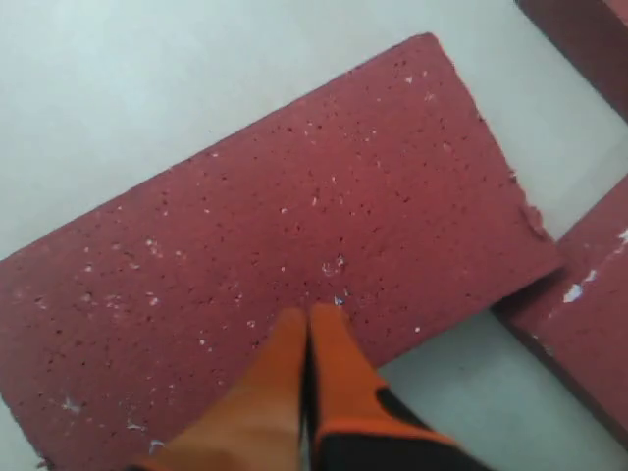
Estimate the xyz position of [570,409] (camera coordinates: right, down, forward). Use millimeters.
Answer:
(139, 105, 264)

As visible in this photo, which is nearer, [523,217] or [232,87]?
[523,217]

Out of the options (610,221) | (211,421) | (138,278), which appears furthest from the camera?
(610,221)

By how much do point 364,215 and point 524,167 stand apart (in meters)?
0.11

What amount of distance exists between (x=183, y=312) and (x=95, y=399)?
0.169ft

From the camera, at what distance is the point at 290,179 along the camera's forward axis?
0.21 metres

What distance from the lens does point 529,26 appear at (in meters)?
0.27

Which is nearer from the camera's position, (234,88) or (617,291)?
(617,291)

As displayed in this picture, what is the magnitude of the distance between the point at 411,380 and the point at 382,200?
112 mm

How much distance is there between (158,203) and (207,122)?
0.07m

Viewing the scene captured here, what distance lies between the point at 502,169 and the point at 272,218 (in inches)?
4.02

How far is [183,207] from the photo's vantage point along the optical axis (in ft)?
0.68

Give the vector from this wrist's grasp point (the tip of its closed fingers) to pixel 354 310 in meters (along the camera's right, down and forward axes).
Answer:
(0.019, 0.009, 0.088)

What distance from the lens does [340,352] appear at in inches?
3.64

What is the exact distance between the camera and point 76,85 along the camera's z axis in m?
0.25

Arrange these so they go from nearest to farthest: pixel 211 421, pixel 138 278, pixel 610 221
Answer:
pixel 211 421, pixel 138 278, pixel 610 221

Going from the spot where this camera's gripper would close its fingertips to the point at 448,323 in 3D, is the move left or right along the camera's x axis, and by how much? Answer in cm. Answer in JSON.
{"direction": "right", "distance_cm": 5.9}

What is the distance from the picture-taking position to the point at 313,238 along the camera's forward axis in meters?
0.21

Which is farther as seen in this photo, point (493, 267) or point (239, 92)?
point (239, 92)

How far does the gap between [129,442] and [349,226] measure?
0.13m

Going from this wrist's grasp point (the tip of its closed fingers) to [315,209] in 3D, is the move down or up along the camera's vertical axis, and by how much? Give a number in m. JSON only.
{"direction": "up", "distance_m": 0.035}

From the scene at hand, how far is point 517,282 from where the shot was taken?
0.694 ft

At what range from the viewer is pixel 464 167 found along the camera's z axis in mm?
211

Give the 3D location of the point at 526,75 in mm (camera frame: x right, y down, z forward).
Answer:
(116, -76, 264)

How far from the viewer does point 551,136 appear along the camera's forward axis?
0.26 meters

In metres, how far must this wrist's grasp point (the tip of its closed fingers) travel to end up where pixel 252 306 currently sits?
0.09

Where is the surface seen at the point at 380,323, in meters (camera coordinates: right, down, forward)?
(0.029, 0.046, 0.208)
